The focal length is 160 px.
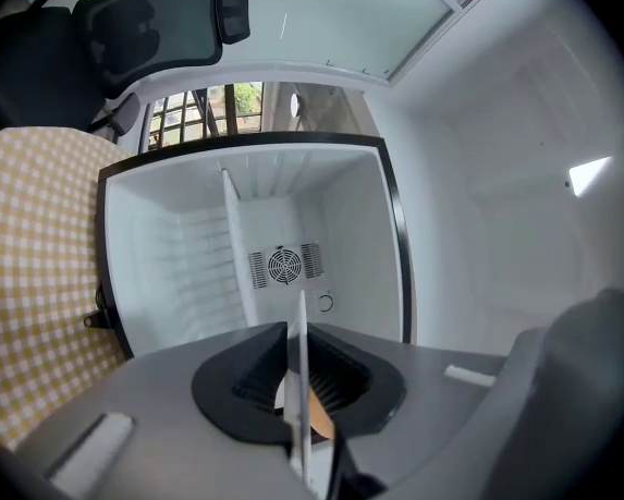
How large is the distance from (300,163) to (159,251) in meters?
0.299

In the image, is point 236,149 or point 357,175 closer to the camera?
point 236,149

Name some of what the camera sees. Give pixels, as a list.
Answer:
- bun (319, 418)
- plate (302, 391)

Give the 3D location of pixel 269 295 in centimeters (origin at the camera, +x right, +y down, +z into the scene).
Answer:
(-10.2, 11.1, 38.2)

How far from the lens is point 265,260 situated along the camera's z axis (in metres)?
0.377

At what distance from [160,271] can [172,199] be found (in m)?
0.136

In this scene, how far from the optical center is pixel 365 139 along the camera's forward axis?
221mm

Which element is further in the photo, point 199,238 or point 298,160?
point 199,238

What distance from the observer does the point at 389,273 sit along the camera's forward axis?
10.15 inches

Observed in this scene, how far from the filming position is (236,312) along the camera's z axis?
0.353 m

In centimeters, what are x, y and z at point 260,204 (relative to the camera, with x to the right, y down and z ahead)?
(-12.1, -10.9, 37.1)

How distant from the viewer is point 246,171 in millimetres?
220

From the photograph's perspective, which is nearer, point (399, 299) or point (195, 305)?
point (399, 299)

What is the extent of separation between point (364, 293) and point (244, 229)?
0.300 metres

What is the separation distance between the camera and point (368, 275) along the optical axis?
30.3 centimetres

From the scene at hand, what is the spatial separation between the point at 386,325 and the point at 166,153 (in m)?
0.427

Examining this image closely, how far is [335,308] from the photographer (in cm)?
43.3

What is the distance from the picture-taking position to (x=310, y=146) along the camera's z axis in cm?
19.5
